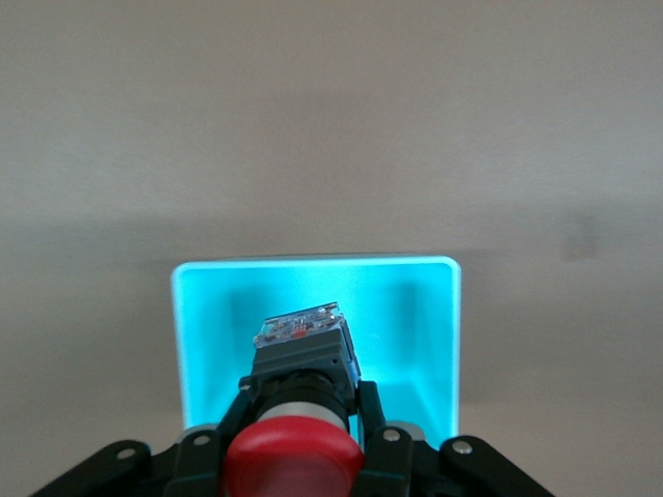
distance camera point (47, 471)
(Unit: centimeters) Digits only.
29.7

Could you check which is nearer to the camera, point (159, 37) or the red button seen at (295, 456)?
red button seen at (295, 456)

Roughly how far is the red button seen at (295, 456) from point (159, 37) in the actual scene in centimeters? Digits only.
26.2

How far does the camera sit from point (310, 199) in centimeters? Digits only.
26.6

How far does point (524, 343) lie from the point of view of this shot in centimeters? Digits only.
27.9

